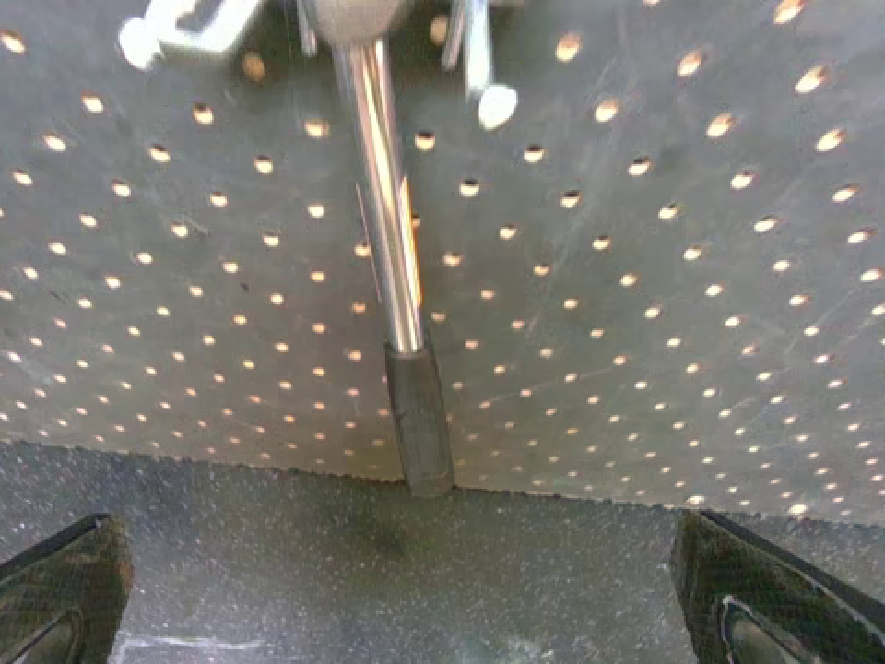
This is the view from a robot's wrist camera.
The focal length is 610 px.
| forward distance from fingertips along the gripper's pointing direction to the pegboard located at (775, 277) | 0.086 m. |
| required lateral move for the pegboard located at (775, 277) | Right. |
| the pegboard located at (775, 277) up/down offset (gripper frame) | Up 0.009 m. |
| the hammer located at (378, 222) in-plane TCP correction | Left 0.007 m, up 0.028 m. |
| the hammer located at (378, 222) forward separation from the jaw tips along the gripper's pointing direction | 0.073 m. |
